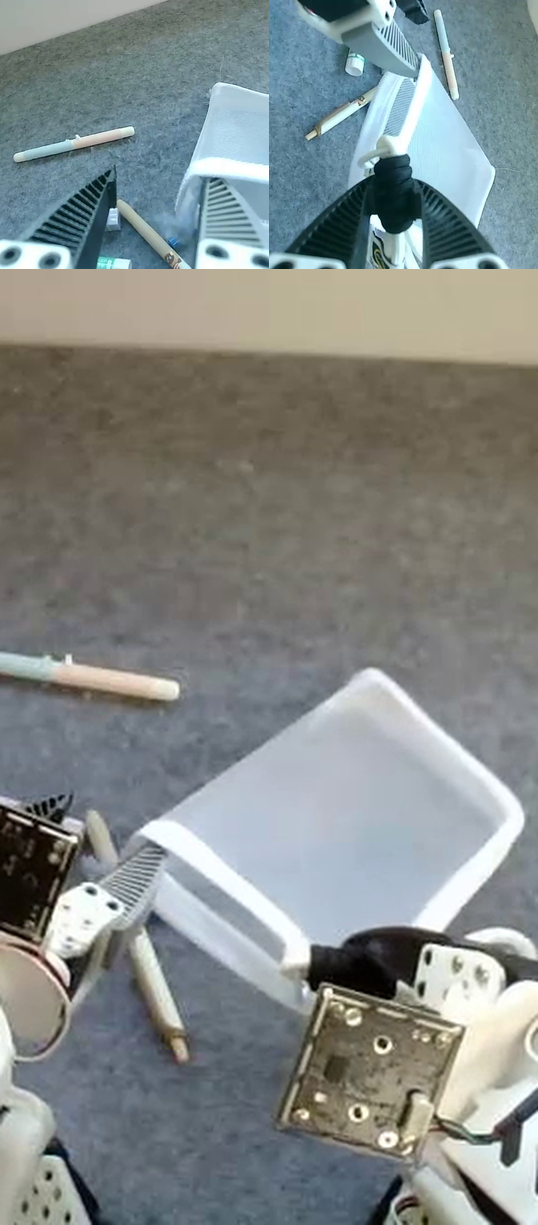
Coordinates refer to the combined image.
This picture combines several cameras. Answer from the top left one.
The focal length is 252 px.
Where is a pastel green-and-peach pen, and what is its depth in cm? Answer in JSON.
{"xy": [74, 144], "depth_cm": 29.0}
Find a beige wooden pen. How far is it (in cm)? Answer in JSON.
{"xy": [143, 229], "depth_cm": 21.9}
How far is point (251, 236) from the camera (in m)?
0.081
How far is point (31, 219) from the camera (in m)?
0.251
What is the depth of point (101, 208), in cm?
11.0
